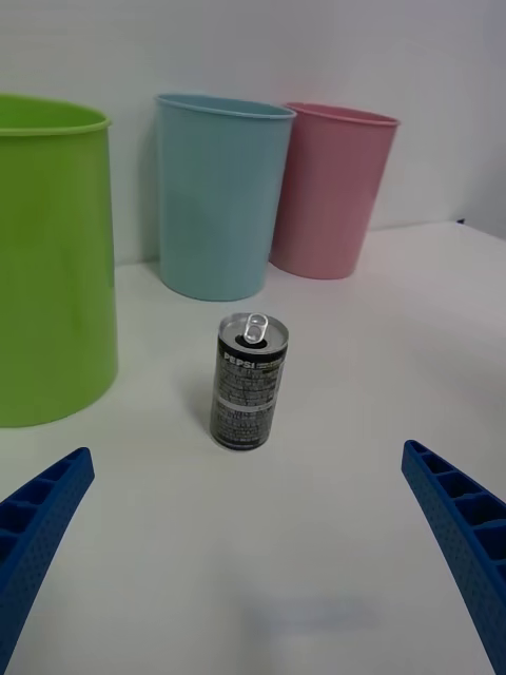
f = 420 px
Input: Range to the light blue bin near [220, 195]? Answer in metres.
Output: The light blue bin near [220, 195] sits about 0.463 metres away.
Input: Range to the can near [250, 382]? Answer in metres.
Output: The can near [250, 382] sits about 0.299 metres away.
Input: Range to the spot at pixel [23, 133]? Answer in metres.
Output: The spot at pixel [23, 133] sits about 0.222 metres away.
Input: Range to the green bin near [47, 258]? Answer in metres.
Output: The green bin near [47, 258] sits about 0.268 metres away.
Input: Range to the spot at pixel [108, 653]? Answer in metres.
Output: The spot at pixel [108, 653] sits about 0.216 metres away.
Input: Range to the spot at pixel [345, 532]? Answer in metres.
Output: The spot at pixel [345, 532] sits about 0.289 metres away.
